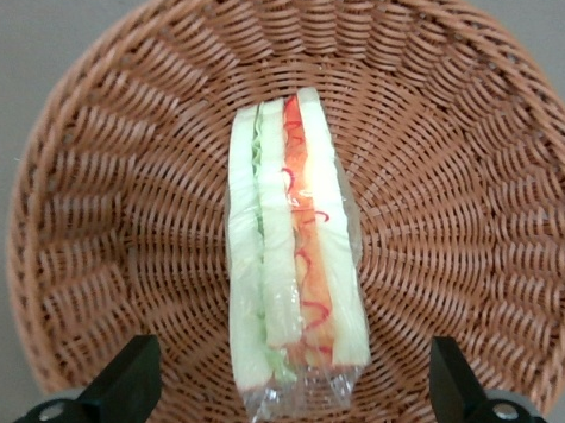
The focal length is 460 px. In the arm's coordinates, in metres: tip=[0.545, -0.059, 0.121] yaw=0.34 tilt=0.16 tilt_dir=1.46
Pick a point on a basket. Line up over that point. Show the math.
Basket: at (508, 203)
Where the gripper would land: (298, 344)
Offset right in the image ≈ 0.122 m
Offset up in the image ≈ 0.045 m
Image right, in the arm's axes = (cos(yaw), sin(yaw)) = (cos(0.34), sin(0.34)) = (0.943, 0.333)
Image up, in the arm's axes = (-sin(yaw), cos(yaw)) = (-0.333, 0.943)
Move = offset right × image right + offset up × image up = 0.122 × (0.943, 0.333) + 0.045 × (-0.333, 0.943) = (0.100, 0.083) m
Target = tip + move = (0.545, -0.059) + (0.100, 0.083) = (0.645, 0.024) m
Distance to move = √(0.100² + 0.083²) = 0.130 m
Lined up already (within 0.02 m)? 0.130 ≥ 0.02, so no
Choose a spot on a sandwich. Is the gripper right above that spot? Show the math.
Sandwich: at (295, 261)
Where the gripper would land: (298, 344)
Offset right in the image ≈ 0.000 m
Offset up in the image ≈ 0.027 m
Image right, in the arm's axes = (cos(yaw), sin(yaw)) = (cos(0.34), sin(0.34)) = (0.943, 0.333)
Image up, in the arm's axes = (-sin(yaw), cos(yaw)) = (-0.333, 0.943)
Move = offset right × image right + offset up × image up = 0.000 × (0.943, 0.333) + 0.027 × (-0.333, 0.943) = (-0.009, 0.025) m
Target = tip + move = (0.545, -0.059) + (-0.009, 0.025) = (0.536, -0.034) m
Distance to move = √((-0.009)² + 0.025²) = 0.027 m
Lined up (within 0.02 m)? 0.027 ≥ 0.02, so no
